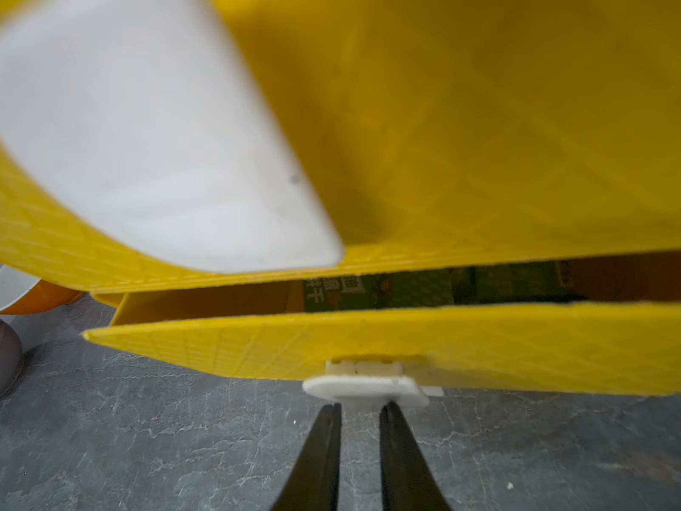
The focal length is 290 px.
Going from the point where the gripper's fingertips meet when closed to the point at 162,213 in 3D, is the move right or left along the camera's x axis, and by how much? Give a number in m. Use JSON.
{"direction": "left", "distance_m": 0.031}

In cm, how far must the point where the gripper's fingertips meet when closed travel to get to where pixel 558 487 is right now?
12.8

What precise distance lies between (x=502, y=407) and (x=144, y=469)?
273 millimetres

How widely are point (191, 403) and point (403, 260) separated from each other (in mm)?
265

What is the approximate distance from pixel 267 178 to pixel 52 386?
0.451 m

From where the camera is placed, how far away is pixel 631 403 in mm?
141

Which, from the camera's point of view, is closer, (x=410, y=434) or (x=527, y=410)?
(x=410, y=434)

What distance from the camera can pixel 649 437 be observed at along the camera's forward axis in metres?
0.133

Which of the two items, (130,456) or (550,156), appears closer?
(550,156)

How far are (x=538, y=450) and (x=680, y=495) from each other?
2.19 inches

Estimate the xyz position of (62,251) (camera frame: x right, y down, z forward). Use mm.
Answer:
(-70, -1, 77)

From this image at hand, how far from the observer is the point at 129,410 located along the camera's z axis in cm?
27.5

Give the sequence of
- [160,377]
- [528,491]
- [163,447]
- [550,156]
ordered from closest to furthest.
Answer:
[550,156] → [528,491] → [163,447] → [160,377]

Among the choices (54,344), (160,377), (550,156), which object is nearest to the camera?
(550,156)

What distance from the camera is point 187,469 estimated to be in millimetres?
224

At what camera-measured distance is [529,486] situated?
143mm

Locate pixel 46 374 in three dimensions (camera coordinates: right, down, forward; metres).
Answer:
(-0.334, 0.126, 0.348)

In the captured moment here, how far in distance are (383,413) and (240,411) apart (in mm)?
183

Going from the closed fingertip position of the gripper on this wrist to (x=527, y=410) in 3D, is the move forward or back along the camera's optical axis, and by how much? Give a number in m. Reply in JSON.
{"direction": "forward", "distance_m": 0.062}

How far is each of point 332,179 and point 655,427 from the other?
8.12 inches

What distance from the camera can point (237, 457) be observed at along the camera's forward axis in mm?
212

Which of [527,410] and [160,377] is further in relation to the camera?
[160,377]

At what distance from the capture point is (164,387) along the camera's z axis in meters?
0.271

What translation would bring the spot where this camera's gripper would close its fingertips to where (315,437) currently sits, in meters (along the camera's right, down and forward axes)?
(-0.014, -0.005, -0.018)

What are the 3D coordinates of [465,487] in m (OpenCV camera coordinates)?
(0.069, 0.119, 0.153)

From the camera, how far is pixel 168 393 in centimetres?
26.6

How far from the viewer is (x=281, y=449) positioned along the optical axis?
20.3 centimetres
